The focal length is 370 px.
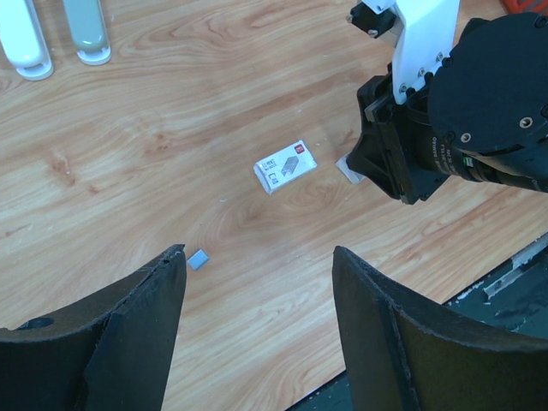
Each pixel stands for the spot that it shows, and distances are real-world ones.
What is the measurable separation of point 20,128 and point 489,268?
1.627 feet

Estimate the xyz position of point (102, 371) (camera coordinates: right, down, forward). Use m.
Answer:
(-0.032, 0.031, 0.068)

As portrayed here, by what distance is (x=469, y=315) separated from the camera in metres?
0.399

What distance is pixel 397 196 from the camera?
305 mm

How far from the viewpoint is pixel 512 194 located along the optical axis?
1.461 ft

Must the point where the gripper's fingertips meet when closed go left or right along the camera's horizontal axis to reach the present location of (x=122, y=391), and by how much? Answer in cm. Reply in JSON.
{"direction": "left", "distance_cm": 2.7}

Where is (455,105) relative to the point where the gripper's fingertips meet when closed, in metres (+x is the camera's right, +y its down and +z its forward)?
(0.082, -0.060, 0.007)

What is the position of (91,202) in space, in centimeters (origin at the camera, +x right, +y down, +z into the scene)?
(-16.3, -0.3, 32.3)

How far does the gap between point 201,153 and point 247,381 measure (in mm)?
216

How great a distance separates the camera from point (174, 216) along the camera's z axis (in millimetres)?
340

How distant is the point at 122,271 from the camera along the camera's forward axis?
1.049 feet

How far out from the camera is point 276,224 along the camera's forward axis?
0.364 metres

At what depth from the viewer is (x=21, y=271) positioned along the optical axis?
0.299m

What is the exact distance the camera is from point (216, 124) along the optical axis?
1.199 ft

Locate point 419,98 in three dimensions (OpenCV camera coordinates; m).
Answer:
(0.094, -0.070, 0.243)

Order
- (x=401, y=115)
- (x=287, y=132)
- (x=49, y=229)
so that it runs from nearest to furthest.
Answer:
(x=401, y=115), (x=49, y=229), (x=287, y=132)

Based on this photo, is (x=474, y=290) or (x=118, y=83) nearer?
(x=118, y=83)

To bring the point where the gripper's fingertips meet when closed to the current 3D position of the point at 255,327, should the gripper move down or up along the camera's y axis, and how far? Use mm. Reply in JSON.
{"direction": "down", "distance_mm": 94}

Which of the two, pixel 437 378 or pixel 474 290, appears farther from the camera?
pixel 474 290

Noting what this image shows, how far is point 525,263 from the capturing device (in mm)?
431

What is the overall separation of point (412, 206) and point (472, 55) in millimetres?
270

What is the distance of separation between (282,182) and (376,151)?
0.296 feet

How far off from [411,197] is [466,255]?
18.0 cm

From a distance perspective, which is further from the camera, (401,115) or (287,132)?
(287,132)

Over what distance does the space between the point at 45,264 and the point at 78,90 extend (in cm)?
16.0

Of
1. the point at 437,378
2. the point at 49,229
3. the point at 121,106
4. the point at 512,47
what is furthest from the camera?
the point at 121,106

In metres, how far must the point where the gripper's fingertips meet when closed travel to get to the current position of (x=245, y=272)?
0.205
